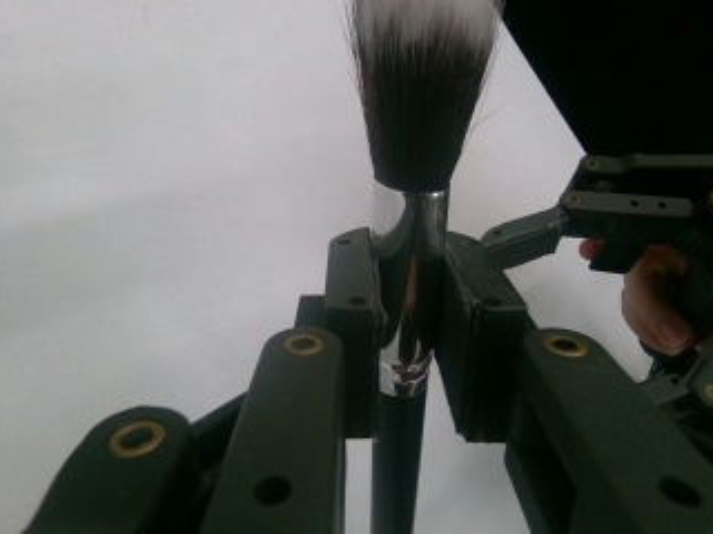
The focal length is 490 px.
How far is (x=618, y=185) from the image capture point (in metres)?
0.214

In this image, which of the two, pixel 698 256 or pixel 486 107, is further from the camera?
pixel 486 107

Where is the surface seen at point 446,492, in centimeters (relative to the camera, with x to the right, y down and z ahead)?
(3.9, 9.9, 21.0)

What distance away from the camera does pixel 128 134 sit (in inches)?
7.05

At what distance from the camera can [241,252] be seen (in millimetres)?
191

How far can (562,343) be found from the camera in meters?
0.077

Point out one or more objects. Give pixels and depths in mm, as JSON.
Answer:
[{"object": "ferrule", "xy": [411, 292], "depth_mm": 93}]

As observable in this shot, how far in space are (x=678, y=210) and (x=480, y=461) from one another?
0.140m

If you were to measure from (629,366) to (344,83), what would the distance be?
28.9 cm

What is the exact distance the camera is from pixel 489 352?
8.0 cm

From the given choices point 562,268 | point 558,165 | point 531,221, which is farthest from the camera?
point 558,165

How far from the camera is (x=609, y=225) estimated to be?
0.659ft

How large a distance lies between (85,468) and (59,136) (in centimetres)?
14.6

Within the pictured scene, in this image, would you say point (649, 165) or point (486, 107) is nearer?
point (649, 165)

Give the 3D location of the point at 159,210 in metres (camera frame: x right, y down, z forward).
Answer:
(-0.072, -0.021, 0.175)

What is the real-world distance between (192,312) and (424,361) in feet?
0.325

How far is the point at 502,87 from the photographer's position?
0.414m

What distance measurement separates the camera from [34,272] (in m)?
0.142
